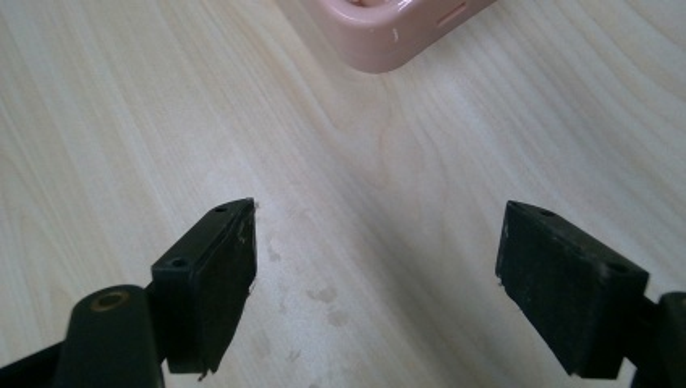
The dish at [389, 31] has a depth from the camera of 5.0 in.
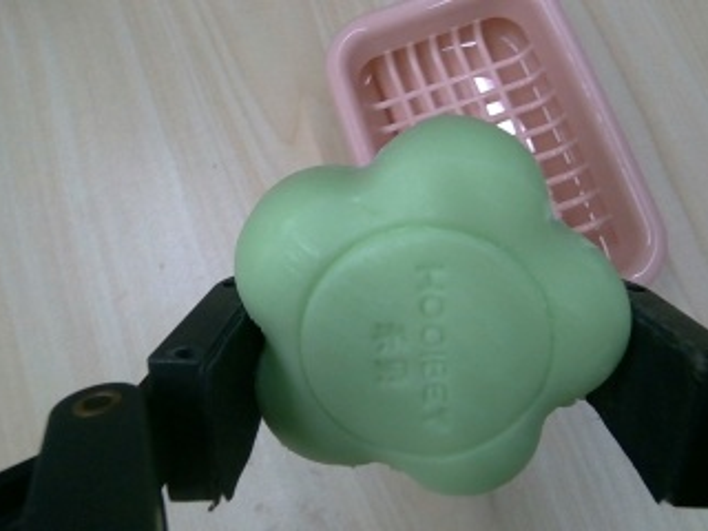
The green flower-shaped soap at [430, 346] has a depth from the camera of 2.7 in.
